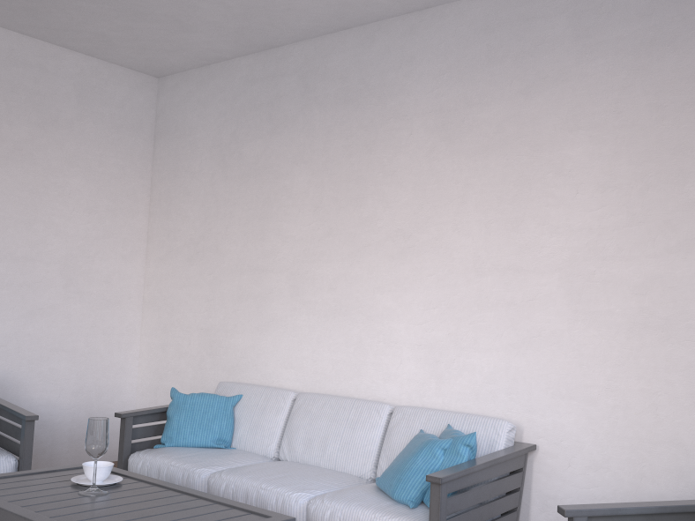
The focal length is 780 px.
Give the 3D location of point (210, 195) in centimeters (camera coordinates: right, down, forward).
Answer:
(-93, -44, 532)

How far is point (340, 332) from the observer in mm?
4481

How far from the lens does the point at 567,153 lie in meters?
3.69

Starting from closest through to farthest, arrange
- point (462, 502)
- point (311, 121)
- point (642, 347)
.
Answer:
point (462, 502)
point (642, 347)
point (311, 121)

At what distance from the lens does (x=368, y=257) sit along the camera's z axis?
4.40 metres

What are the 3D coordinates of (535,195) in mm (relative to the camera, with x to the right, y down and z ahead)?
(907, -314, 3775)

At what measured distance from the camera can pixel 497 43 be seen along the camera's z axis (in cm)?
399

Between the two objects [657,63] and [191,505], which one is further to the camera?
[657,63]

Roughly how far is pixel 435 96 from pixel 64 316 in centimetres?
286

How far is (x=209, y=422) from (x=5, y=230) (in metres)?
1.82

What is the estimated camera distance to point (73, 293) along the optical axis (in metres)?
5.27

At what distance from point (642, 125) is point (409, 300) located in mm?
1456

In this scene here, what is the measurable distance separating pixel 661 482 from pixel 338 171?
2.39 metres

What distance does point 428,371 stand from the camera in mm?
4075

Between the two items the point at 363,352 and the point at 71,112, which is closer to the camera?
the point at 363,352

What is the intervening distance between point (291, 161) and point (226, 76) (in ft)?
3.05

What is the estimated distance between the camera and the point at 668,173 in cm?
338

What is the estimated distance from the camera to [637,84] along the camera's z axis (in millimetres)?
3508

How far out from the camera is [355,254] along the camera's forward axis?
4.46m

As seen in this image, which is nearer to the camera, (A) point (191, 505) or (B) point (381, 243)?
(A) point (191, 505)

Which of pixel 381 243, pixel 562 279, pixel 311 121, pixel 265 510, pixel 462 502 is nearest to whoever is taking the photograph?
pixel 265 510

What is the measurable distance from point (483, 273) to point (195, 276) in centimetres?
224

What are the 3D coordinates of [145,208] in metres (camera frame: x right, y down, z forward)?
(-1.48, -0.38, 5.73)
